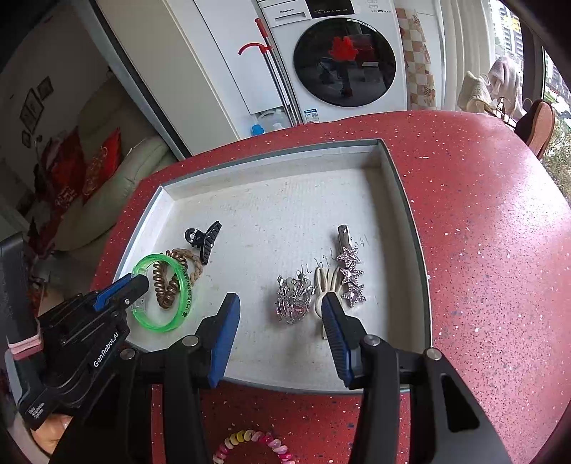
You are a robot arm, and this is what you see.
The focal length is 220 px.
Find the rhinestone clip in the camera frame (x forward, y left, z up) and report its coordinates in millimetres. (148, -10, -42)
